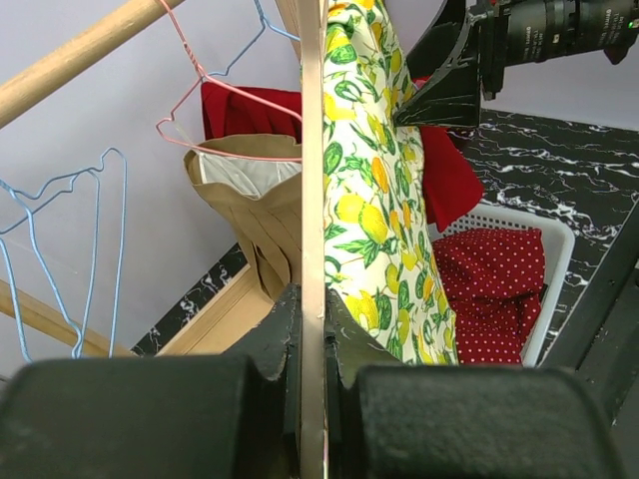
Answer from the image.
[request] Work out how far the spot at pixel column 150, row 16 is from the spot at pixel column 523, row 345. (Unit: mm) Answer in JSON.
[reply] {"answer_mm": 610}
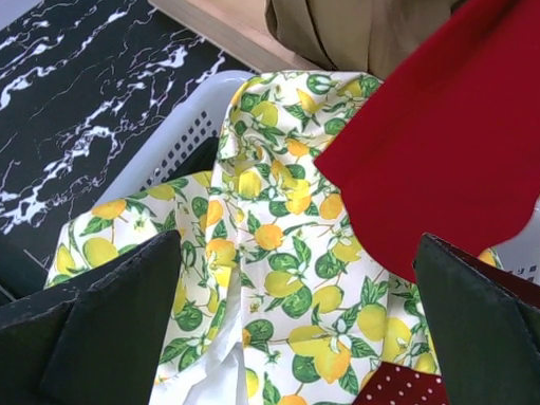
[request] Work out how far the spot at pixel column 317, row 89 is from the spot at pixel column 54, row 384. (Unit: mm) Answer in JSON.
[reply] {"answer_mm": 261}
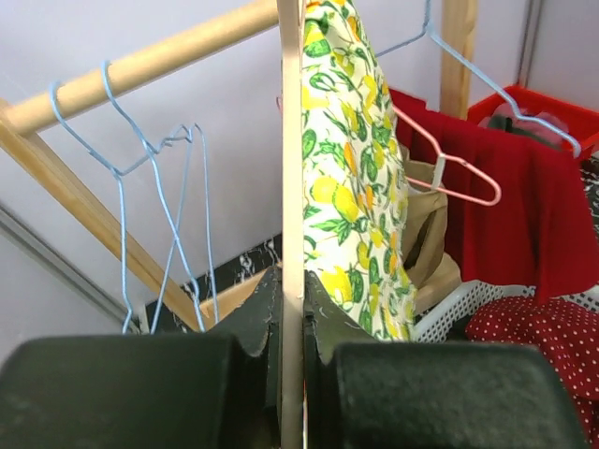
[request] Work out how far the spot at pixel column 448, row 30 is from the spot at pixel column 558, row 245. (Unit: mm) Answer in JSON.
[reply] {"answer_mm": 301}
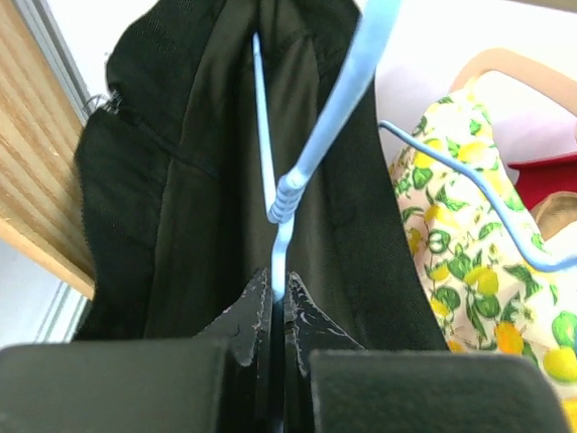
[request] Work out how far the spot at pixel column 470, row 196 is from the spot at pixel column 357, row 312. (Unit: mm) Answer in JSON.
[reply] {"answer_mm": 149}
